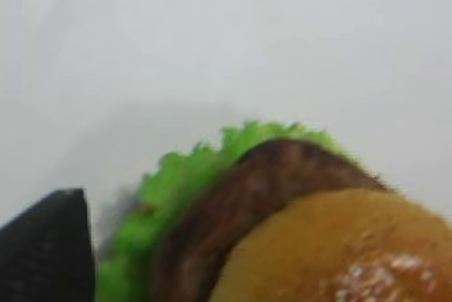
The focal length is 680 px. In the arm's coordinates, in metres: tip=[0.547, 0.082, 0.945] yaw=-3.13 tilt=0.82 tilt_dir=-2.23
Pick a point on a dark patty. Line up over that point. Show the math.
Dark patty: pixel (234, 204)
Spot straight below the gripper: (130, 263)
Error right in the image ≈ 0.020 m
Error up in the image ≈ 0.015 m
Image right, in the arm's axes = (cos(yaw), sin(yaw)) = (cos(-3.13), sin(-3.13)) = (-1.000, -0.012)
Image up, in the arm's axes = (-sin(yaw), cos(yaw)) = (0.012, -1.000)
Move = error right * image right + error up * image up = 0.020 * (-1.000, -0.012) + 0.015 * (0.012, -1.000) = (-0.020, -0.015) m
Target = tip + move = (0.547, 0.082) + (-0.020, -0.015) = (0.527, 0.067) m
Distance to move = sqrt((-0.020)^2 + (-0.015)^2) = 0.025 m
Lined up before moving (within 0.02 m)? 0.025 >= 0.02, so no
